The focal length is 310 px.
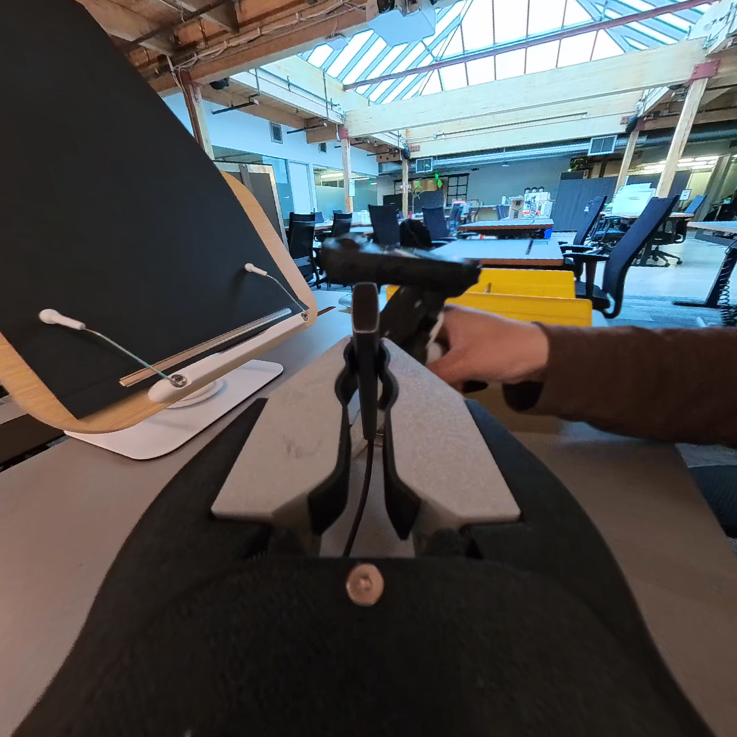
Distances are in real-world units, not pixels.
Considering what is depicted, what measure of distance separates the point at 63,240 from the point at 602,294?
8.012 ft

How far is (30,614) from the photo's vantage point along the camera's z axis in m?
0.187

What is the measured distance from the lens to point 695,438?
27.7 cm

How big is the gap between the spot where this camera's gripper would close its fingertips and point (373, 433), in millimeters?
51

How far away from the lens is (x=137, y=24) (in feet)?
13.014

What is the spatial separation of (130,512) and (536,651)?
311 mm

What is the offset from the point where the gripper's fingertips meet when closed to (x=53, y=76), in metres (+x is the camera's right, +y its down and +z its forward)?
(-0.299, -0.263, 0.142)

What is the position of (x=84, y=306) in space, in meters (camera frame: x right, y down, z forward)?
(-0.217, -0.047, 0.236)

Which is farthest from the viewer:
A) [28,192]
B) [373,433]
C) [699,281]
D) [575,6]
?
[575,6]

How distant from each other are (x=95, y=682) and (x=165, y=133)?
0.501m

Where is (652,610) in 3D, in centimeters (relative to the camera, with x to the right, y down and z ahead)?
(16.2, 13.8, 17.7)

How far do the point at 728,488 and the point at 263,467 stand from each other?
47.8 cm

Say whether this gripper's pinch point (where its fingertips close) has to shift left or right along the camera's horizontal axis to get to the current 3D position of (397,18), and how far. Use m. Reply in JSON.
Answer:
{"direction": "right", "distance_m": 0.274}

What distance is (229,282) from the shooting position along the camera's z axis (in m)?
0.353

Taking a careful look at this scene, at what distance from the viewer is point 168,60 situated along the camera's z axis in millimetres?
4477

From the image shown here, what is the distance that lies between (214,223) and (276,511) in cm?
40.1

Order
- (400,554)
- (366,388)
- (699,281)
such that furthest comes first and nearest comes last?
(699,281), (400,554), (366,388)

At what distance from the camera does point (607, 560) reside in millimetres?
57

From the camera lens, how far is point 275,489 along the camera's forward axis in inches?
2.70

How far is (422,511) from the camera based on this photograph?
0.068 metres

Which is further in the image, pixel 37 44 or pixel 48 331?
pixel 37 44

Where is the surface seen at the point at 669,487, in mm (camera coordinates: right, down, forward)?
(245, 97, 252)

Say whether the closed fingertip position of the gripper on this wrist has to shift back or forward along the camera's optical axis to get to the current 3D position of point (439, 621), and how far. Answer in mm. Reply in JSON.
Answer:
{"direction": "back", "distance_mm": 106}

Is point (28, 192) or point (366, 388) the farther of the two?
point (28, 192)

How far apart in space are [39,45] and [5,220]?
23.2cm

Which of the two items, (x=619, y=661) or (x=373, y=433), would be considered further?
(x=373, y=433)

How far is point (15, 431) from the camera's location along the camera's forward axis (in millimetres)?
360
